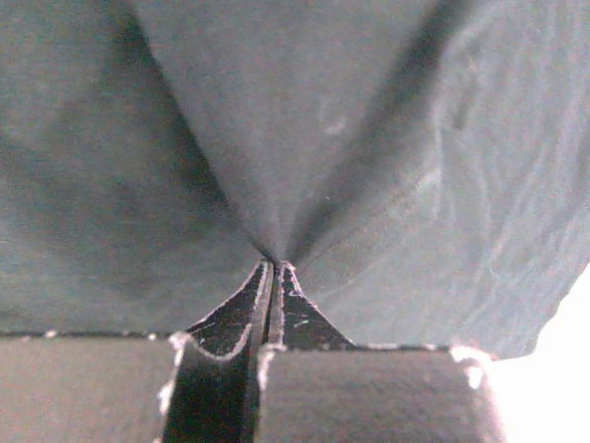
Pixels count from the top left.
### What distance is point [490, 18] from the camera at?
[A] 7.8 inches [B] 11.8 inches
[A]

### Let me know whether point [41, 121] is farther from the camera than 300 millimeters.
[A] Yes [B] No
[B]

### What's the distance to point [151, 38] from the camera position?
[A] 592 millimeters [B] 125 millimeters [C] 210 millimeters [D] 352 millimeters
[B]

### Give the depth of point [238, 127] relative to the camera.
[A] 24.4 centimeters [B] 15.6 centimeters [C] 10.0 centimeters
[B]

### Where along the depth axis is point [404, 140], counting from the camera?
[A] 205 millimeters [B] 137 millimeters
[A]

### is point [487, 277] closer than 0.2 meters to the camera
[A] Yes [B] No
[B]

